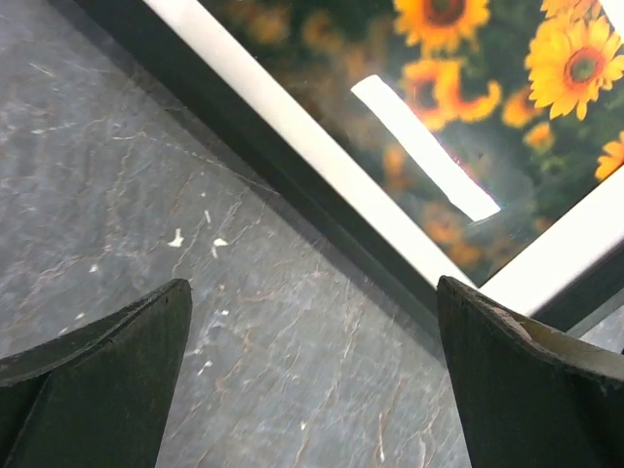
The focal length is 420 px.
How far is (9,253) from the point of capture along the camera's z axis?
0.218 metres

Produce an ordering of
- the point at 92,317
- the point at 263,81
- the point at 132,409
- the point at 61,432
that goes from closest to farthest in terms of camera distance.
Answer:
the point at 61,432
the point at 132,409
the point at 92,317
the point at 263,81

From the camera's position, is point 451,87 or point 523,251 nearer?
point 451,87

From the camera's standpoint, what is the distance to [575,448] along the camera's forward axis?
6.8 cm

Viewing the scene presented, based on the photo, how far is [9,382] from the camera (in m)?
0.065

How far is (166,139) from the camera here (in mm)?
247

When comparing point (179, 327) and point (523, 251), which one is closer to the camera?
point (179, 327)

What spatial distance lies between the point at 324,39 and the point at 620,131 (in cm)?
19.5

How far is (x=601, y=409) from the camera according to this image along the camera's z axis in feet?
0.203

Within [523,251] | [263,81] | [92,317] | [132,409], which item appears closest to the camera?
[132,409]

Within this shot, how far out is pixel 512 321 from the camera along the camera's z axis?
100mm

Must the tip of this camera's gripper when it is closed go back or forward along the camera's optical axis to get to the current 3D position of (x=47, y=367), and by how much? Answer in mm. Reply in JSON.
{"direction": "back", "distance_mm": 73}

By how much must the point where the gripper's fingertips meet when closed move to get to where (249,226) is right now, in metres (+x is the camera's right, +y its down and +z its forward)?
(-0.039, -0.024, 0.113)

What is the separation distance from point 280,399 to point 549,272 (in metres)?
0.202

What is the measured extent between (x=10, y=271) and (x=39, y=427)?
18.7 centimetres

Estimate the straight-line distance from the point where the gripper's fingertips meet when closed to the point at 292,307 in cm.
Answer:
12.4

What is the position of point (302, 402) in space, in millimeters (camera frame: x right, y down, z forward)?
(-6, 108, 270)

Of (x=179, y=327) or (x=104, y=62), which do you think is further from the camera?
(x=104, y=62)

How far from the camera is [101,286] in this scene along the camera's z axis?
232mm

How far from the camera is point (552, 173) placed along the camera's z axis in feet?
0.881

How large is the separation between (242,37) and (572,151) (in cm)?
21.6

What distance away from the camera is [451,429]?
308 mm

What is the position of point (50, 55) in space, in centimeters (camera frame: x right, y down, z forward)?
(-14.2, -9.7, 22.8)

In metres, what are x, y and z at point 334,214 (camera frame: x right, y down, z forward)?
(0.015, -0.012, 0.271)

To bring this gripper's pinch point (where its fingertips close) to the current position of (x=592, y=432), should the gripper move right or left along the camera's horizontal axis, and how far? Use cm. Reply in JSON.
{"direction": "right", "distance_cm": 4.3}

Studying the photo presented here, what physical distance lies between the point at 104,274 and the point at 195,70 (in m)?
0.127

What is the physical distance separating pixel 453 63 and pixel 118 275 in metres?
0.228
